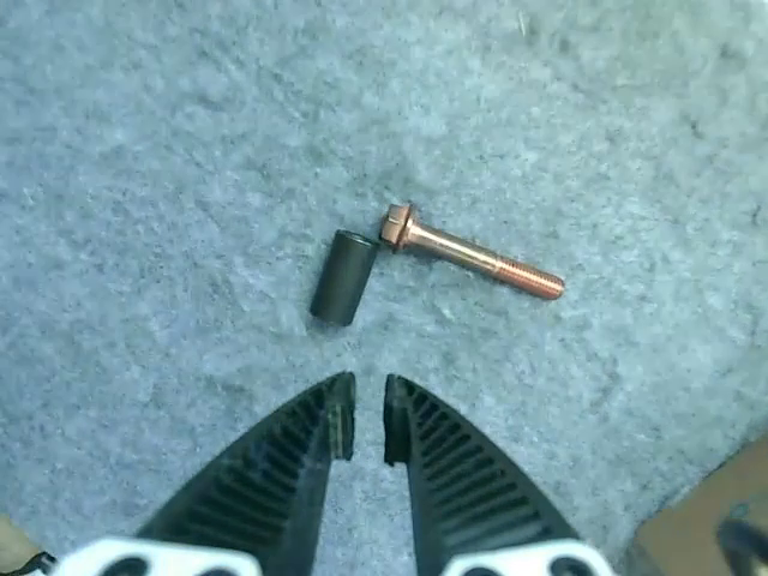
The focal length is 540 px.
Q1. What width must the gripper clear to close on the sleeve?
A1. around 1.8 centimetres

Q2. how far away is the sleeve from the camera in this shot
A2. around 20.6 centimetres

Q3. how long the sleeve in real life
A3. around 3.7 centimetres

